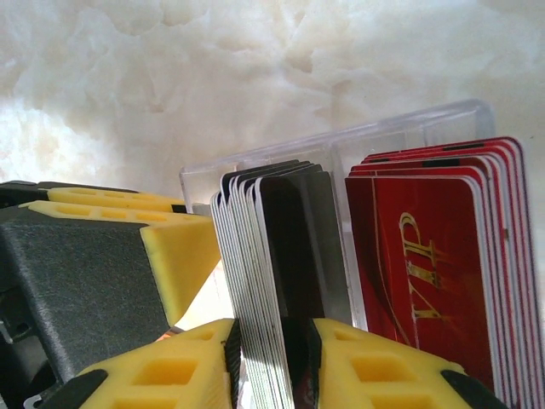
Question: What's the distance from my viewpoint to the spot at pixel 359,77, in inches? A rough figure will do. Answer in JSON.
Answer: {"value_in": 5}

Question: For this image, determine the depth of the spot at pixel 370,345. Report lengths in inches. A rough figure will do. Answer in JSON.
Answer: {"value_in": 3}

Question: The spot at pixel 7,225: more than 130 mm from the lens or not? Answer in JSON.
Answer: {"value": false}

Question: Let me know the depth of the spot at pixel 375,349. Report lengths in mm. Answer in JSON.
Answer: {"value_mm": 71}

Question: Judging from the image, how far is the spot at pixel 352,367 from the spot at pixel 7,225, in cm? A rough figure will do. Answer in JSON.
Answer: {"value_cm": 9}

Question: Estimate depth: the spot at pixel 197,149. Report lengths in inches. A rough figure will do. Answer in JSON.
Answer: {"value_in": 7}

